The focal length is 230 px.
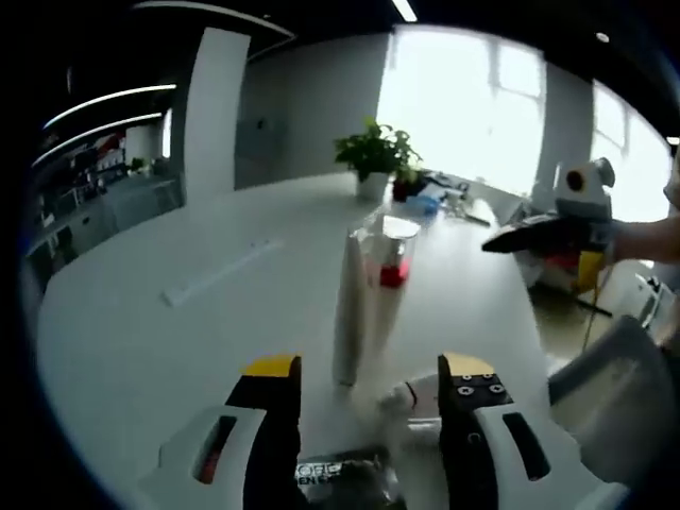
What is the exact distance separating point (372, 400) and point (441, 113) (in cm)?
236.3

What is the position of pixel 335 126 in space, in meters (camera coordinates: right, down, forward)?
(-0.311, -1.513, 2.202)

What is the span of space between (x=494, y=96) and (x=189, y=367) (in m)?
2.59

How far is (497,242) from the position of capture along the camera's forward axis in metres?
0.21

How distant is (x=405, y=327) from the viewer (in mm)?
311

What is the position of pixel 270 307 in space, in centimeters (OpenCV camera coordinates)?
(-13.6, 6.8, 30.9)

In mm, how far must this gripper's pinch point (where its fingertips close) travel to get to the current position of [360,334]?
29

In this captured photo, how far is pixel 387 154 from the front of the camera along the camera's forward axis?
846 millimetres

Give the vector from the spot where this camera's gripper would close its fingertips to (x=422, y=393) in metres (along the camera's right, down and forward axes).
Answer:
(0.061, 0.079, 0.065)

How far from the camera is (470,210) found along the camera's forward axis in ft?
3.52

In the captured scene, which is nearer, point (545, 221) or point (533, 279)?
point (545, 221)

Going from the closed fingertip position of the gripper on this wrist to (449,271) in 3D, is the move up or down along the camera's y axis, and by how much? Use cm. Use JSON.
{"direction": "up", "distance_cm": 2.9}

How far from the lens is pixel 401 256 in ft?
0.62

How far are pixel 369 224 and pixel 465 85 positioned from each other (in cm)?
242.1

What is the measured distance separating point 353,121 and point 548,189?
2152 mm

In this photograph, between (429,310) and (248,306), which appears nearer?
(248,306)

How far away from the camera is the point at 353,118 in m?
2.10

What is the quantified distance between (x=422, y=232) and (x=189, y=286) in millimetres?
621

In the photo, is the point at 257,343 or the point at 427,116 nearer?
the point at 257,343

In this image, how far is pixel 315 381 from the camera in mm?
217

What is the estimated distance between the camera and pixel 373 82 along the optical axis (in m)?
1.84

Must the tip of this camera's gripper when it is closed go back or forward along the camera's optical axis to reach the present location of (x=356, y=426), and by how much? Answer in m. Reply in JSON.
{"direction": "forward", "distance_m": 0.052}

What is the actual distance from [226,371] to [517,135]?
2.48 m

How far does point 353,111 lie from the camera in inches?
81.04

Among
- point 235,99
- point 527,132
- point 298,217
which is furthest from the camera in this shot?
point 235,99

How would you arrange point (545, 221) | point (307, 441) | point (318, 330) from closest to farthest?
point (307, 441), point (545, 221), point (318, 330)

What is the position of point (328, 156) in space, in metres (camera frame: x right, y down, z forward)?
(-0.392, -1.210, 2.388)
